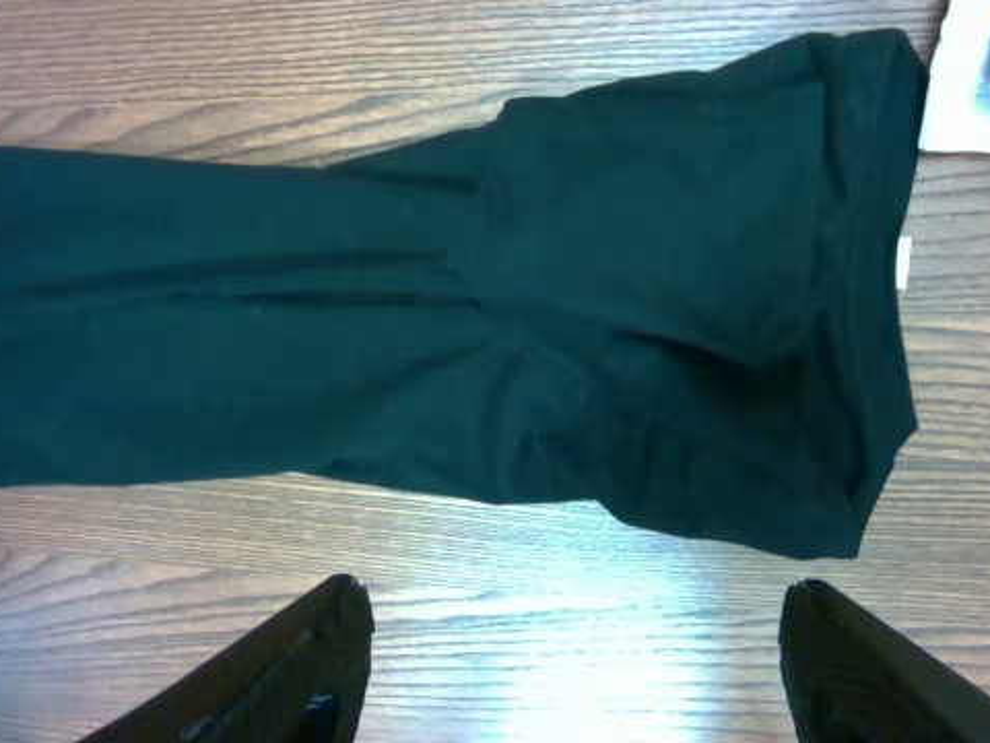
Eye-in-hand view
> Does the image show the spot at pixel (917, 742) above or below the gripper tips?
below
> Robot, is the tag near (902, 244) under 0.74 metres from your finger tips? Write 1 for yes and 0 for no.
1
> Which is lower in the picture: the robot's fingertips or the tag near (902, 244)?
the robot's fingertips
